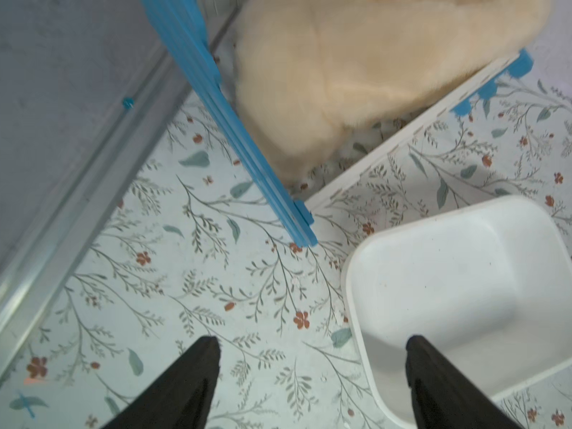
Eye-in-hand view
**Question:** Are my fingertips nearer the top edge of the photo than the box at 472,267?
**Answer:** No.

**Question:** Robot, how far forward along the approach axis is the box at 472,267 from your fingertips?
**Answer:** 7.0in more.

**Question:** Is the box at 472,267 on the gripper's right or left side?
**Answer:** From what I can see, right.

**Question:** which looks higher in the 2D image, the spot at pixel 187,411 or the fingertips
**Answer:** In the 2D image, the fingertips appear higher than the spot at pixel 187,411.

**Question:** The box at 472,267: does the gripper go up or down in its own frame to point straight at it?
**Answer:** You'd move down.

